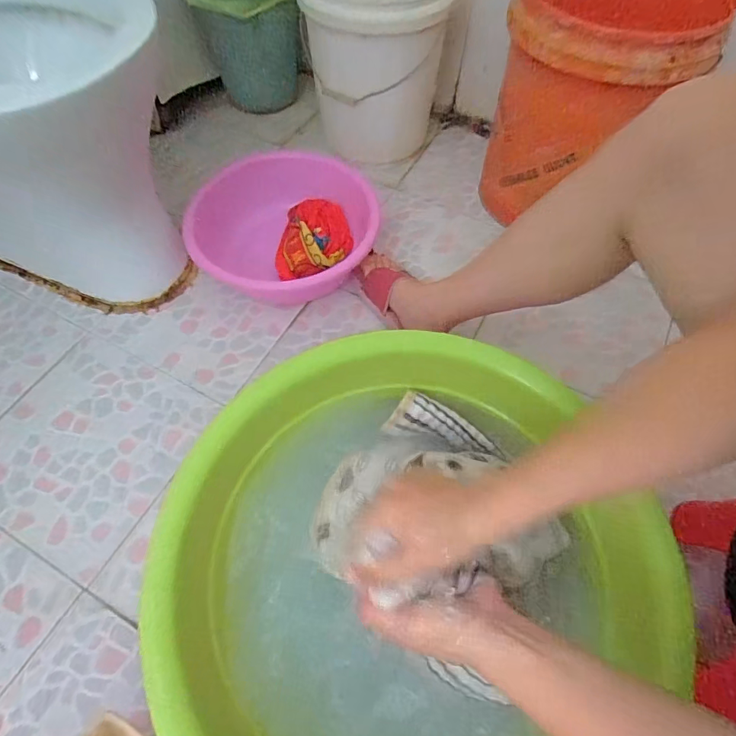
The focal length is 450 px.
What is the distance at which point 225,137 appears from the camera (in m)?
1.120

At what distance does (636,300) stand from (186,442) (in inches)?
31.46

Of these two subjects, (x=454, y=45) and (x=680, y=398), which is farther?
(x=454, y=45)

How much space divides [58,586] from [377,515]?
1.563 feet

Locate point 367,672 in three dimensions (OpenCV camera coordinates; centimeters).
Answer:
(-0.1, 30.1, 44.0)

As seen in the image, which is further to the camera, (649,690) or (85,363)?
(85,363)

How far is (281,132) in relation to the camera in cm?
114.3

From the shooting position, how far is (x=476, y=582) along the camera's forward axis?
0.372 m

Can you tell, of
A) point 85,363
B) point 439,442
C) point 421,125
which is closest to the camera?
point 439,442

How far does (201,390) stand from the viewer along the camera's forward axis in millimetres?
715

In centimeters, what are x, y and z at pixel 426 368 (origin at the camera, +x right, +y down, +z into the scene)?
(7.3, 0.1, 55.3)

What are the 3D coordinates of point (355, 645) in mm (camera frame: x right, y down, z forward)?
(-12, 284, 457)

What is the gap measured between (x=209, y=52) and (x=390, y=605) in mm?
1088

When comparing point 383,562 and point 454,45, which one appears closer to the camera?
point 383,562

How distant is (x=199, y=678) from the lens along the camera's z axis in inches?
15.38

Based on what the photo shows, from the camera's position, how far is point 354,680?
0.433m

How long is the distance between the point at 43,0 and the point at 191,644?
2.473 feet

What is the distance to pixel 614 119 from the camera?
2.188 feet

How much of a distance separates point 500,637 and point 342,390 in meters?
0.307

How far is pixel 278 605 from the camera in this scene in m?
0.463

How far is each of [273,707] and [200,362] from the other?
0.499 meters

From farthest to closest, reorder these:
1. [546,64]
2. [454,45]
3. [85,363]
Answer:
[454,45] → [85,363] → [546,64]

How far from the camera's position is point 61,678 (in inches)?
20.36
